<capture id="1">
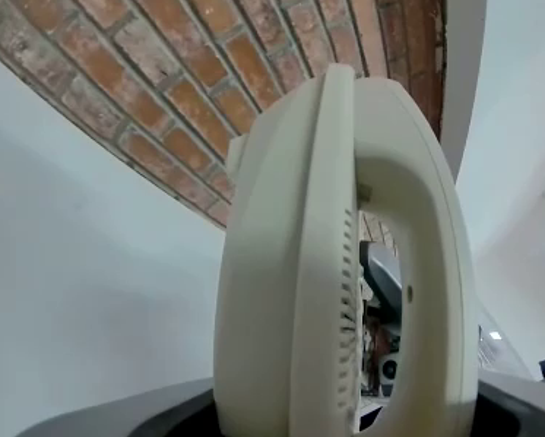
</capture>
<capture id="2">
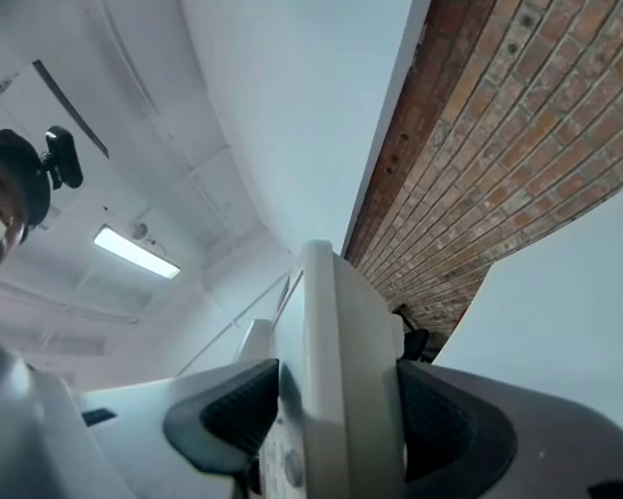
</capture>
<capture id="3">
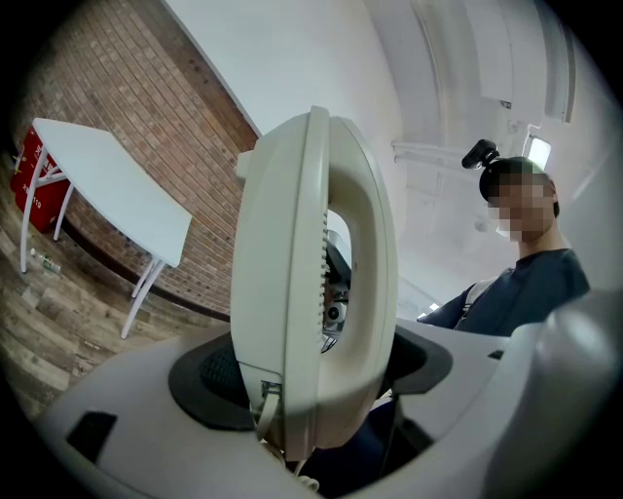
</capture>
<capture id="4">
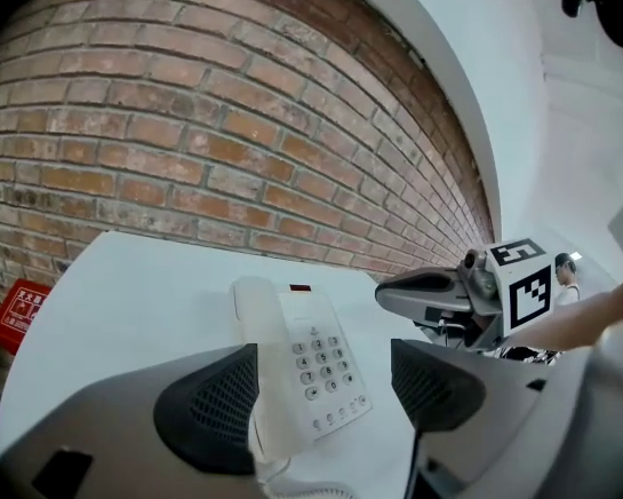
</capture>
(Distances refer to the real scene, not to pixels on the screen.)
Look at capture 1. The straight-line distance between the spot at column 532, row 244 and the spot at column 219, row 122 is 347.9cm.
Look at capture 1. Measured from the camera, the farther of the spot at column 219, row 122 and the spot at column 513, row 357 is the spot at column 513, row 357.
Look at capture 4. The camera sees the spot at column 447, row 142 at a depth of 48.9cm.
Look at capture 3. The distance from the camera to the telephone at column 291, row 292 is 6.1cm.
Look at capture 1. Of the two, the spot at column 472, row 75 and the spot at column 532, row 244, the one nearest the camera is the spot at column 472, row 75.
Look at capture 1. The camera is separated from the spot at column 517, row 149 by 53.1cm.
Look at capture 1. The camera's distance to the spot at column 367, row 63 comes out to 40.4cm.
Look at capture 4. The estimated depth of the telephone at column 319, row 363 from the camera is 18.9cm.
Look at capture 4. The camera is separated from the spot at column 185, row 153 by 27.1cm.
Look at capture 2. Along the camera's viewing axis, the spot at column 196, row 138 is 176.8cm out.
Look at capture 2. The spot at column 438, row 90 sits 46.4cm from the camera.
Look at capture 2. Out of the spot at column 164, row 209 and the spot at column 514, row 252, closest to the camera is the spot at column 514, row 252.
